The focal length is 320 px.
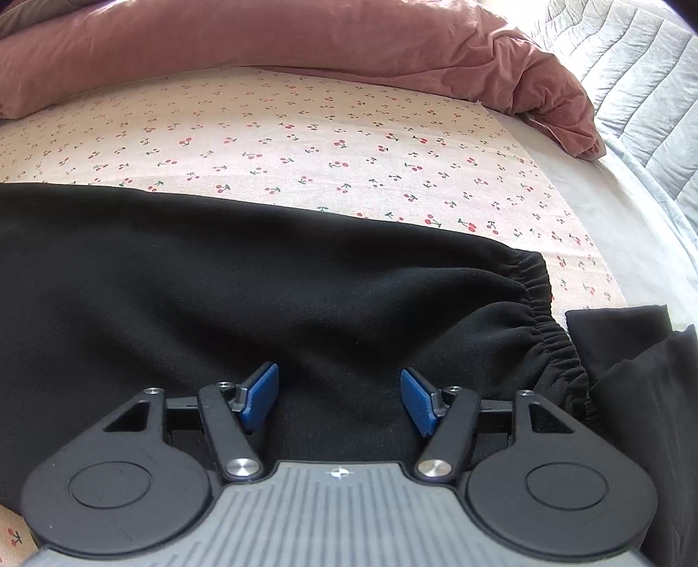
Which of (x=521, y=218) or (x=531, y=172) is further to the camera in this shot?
(x=531, y=172)

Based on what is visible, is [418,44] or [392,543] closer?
[392,543]

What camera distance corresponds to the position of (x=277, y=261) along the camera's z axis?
0.168 m

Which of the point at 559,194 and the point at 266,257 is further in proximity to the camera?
the point at 559,194

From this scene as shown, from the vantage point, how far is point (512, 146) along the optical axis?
39.5 centimetres

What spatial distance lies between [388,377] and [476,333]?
48mm

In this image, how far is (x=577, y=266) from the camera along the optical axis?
10.22 inches

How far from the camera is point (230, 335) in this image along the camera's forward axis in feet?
0.464

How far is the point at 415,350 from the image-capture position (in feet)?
0.492

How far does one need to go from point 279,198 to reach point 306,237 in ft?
0.247

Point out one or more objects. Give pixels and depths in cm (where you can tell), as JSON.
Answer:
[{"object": "pants", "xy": [261, 279], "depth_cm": 16.0}, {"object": "elastic cuff", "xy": [541, 305], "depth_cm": 15.8}, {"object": "grey quilted cover", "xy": [632, 65]}]

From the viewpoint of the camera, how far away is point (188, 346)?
0.136 m

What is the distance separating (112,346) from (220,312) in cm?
5.7

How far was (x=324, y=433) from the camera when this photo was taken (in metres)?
0.128

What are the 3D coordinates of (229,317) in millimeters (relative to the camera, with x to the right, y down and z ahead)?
(-50, 9, 144)

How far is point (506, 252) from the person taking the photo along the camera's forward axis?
7.71 inches

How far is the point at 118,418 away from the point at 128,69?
53.7 cm

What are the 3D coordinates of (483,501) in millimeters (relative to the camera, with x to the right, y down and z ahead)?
(26, 37, 46)
